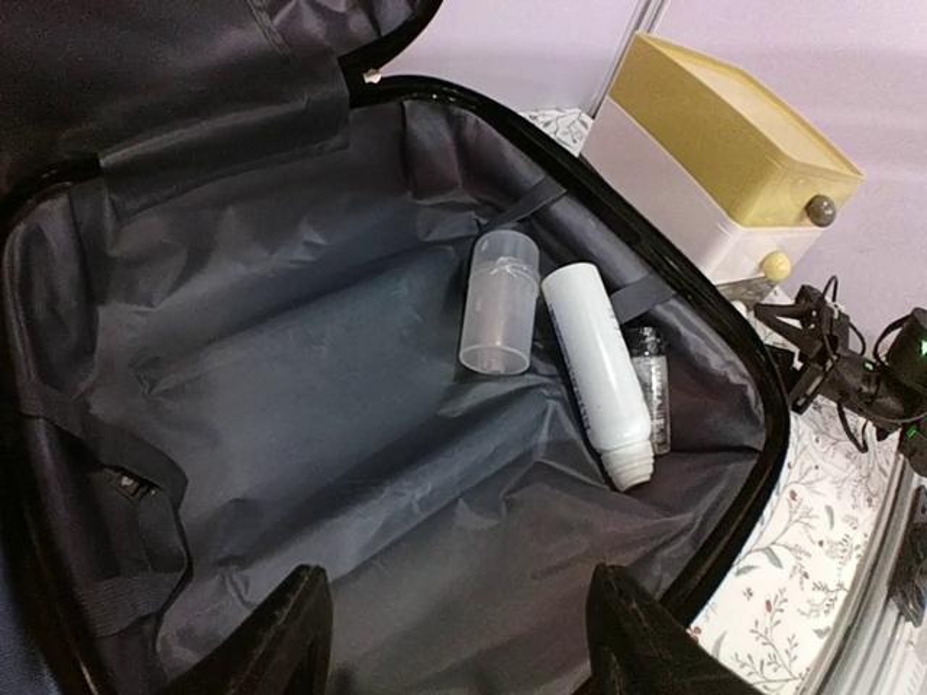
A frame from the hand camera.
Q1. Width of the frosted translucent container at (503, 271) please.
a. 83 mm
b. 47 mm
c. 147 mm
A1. b. 47 mm

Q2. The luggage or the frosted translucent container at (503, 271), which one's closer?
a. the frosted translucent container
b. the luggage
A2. b. the luggage

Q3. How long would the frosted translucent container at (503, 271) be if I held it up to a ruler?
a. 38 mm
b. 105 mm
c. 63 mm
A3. b. 105 mm

